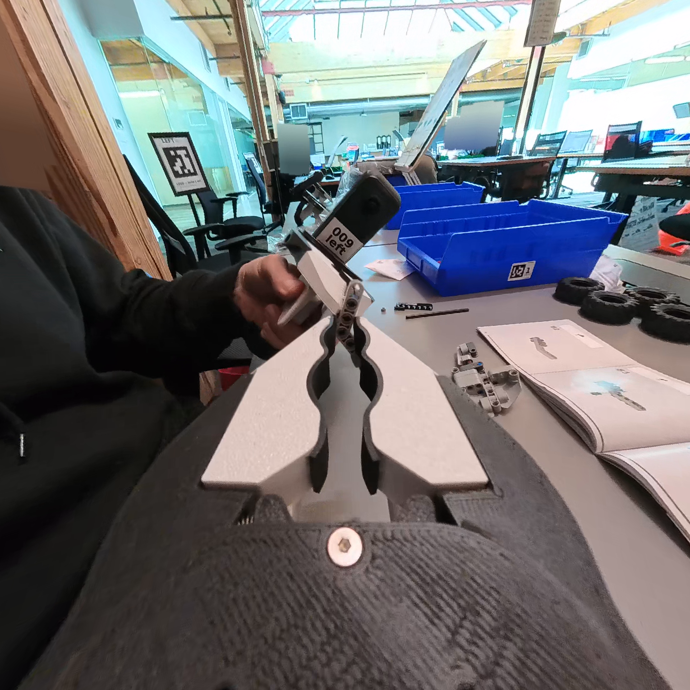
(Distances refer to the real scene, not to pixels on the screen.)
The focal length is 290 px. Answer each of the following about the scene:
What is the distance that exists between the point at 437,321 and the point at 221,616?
40.7 centimetres

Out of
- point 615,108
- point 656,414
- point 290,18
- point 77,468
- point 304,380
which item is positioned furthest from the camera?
point 290,18

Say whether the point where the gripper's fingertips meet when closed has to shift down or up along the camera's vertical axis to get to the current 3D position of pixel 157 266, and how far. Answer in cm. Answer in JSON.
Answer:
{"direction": "up", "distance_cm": 19.2}

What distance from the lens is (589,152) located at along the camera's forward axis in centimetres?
442.8

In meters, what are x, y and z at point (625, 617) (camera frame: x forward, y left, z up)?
(0.146, -0.141, -0.138)

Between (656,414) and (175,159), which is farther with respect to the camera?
(175,159)

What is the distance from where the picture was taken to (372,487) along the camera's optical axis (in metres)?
0.204

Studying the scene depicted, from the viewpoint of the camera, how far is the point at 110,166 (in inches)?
25.19

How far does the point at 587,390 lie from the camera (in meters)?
0.258

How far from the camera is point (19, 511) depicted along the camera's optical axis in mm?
165

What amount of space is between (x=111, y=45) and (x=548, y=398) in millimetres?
6045

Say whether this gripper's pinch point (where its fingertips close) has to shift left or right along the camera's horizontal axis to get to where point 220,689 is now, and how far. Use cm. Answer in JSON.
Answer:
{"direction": "left", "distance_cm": 1.6}

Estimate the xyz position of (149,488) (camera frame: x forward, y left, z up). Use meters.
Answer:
(0.062, 0.042, -0.031)

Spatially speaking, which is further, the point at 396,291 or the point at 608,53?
the point at 608,53

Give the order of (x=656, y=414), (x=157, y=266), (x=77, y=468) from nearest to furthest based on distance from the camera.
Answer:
(x=77, y=468), (x=656, y=414), (x=157, y=266)

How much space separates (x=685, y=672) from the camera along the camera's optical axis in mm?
130

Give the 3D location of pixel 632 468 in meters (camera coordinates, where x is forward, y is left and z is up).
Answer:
(0.195, -0.194, -0.083)

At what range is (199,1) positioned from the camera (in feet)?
14.026

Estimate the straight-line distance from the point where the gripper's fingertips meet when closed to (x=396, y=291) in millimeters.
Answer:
377

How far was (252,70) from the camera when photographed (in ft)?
12.801

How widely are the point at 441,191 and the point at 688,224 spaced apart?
5.971 feet

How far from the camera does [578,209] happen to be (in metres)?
0.511

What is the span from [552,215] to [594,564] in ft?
2.252

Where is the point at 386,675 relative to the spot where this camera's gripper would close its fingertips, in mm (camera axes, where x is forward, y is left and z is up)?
(-115, -5, -57)

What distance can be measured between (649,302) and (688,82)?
6644mm

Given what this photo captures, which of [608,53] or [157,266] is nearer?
[157,266]

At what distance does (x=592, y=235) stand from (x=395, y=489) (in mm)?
564
